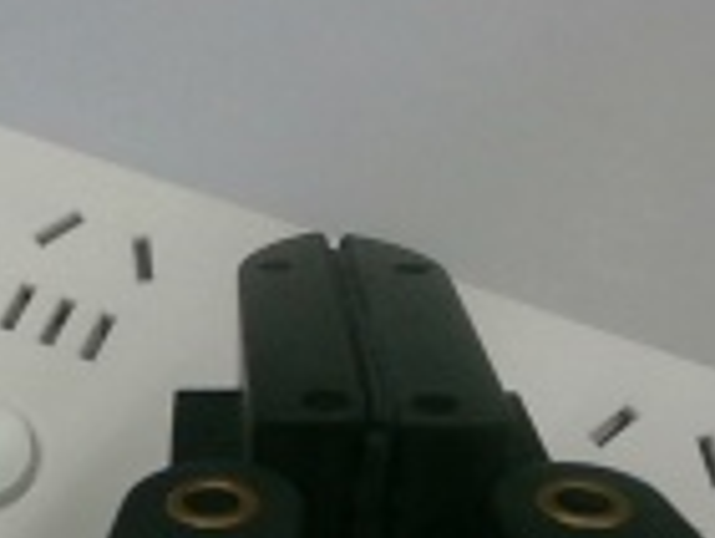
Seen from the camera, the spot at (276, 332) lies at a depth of 3.8 inches.
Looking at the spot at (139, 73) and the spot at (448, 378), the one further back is the spot at (139, 73).
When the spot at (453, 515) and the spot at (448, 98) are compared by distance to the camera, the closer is the spot at (453, 515).
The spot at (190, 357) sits 6.0 inches from the camera.
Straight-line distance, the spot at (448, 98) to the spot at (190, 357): 3.7 inches.
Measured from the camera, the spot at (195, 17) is 9.1 inches away.
